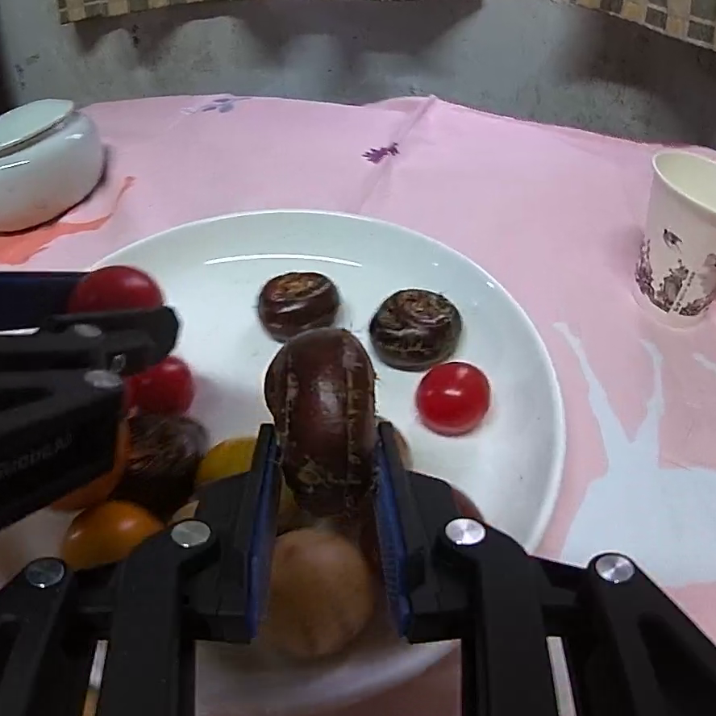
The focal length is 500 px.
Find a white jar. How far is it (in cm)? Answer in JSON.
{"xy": [33, 160], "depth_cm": 33.3}
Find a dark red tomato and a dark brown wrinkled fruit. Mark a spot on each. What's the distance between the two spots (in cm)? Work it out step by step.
Dark red tomato: pixel (454, 397), depth ~ 18.9 cm
Dark brown wrinkled fruit: pixel (315, 393), depth ~ 11.5 cm
Offset across the image ~ 5.4 cm
Depth offset = 18.9 - 11.5 = 7.4 cm
Straight-line distance = sqrt(offset across the image**2 + depth offset**2) = sqrt(5.4**2 + 7.4**2) = 9.2 cm
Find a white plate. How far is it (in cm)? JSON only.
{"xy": [212, 269], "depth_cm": 27.9}
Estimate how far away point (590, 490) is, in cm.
17.5
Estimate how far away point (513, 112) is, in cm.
82.4
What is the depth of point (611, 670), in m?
0.05
